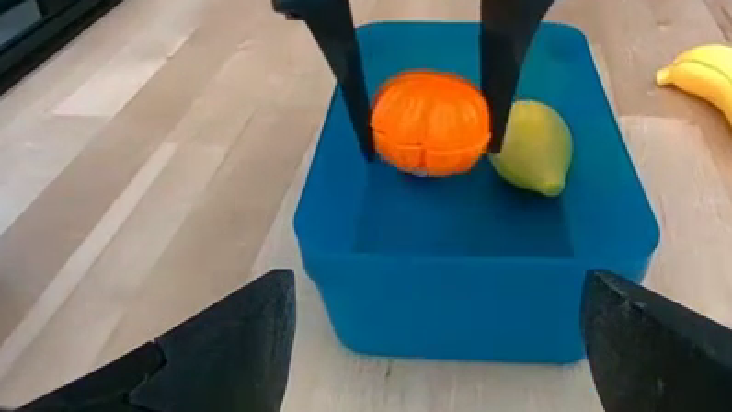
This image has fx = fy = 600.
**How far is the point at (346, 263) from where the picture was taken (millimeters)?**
approximately 196 mm

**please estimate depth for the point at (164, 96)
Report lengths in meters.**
approximately 0.421 m

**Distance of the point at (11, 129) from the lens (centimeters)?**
approximately 39.9 cm

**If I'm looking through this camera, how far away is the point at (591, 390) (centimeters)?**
approximately 22.7 cm

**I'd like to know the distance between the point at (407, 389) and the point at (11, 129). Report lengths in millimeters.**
approximately 324 mm

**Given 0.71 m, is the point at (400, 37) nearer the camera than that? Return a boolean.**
true

